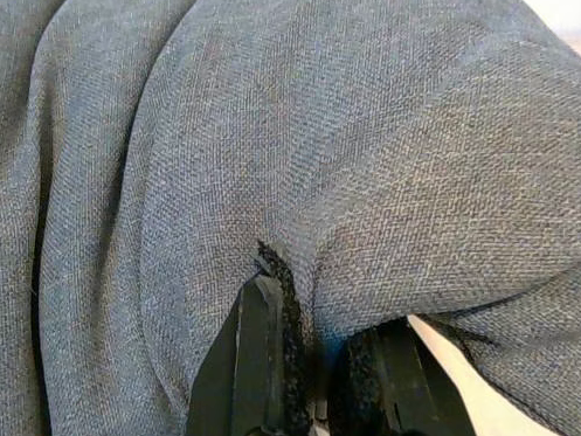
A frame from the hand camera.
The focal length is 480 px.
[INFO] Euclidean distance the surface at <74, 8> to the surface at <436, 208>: 4.8 inches.
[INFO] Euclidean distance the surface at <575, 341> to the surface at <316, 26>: 3.4 inches.
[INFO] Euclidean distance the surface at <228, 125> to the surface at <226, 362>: 2.3 inches.
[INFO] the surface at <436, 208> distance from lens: 3.0 inches.
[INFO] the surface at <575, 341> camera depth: 3.2 inches.
